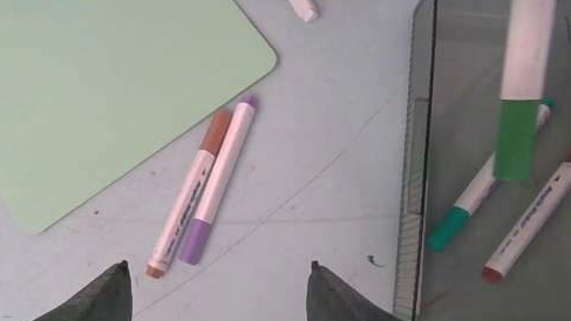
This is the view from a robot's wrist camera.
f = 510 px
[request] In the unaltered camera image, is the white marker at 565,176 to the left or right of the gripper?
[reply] right
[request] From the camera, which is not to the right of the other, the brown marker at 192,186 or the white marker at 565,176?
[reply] the brown marker
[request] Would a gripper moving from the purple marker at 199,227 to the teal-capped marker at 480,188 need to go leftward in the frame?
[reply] no
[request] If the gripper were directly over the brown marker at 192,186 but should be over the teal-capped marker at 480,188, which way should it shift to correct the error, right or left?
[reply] right
